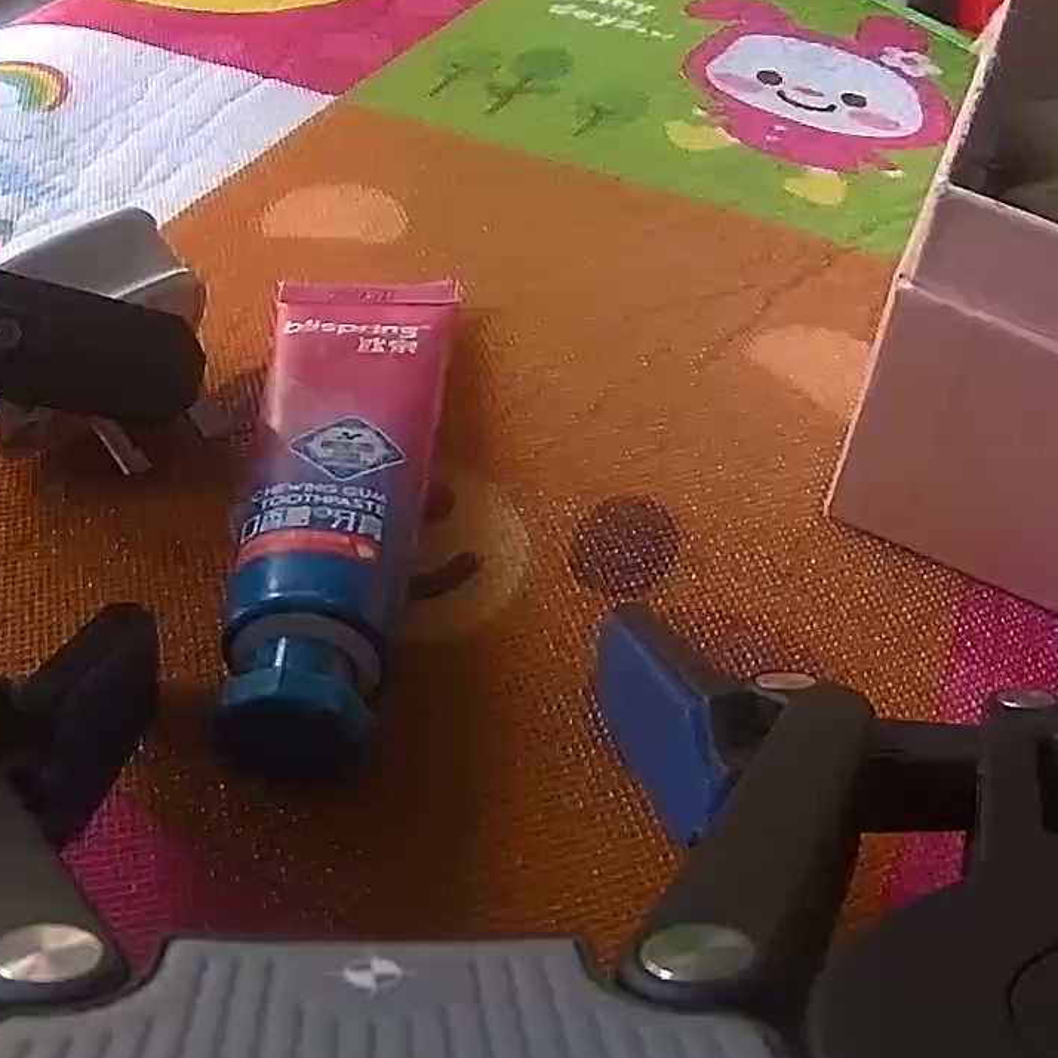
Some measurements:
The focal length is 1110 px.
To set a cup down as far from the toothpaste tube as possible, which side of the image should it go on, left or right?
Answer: Right.
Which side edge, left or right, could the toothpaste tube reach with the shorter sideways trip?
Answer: Left.
